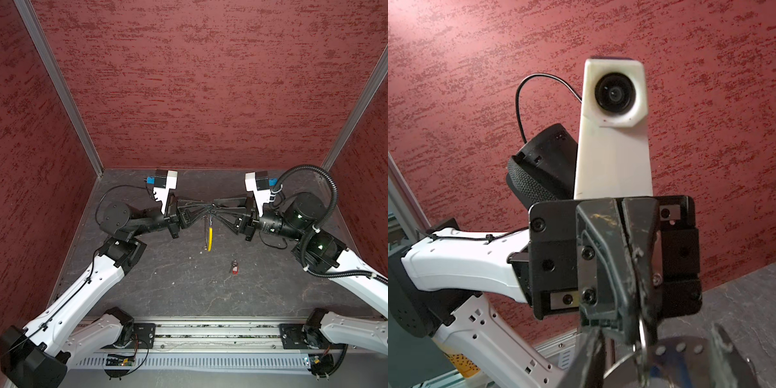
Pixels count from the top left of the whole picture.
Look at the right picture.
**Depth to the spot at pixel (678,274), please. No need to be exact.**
About 0.18 metres from the camera.

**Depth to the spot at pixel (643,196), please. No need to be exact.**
About 0.16 metres from the camera.

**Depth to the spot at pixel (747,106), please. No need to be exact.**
About 0.61 metres from the camera.

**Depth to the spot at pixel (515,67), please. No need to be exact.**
About 0.63 metres from the camera.

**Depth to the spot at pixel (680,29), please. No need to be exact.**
About 0.57 metres from the camera.

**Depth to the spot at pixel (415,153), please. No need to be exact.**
About 0.69 metres from the camera.

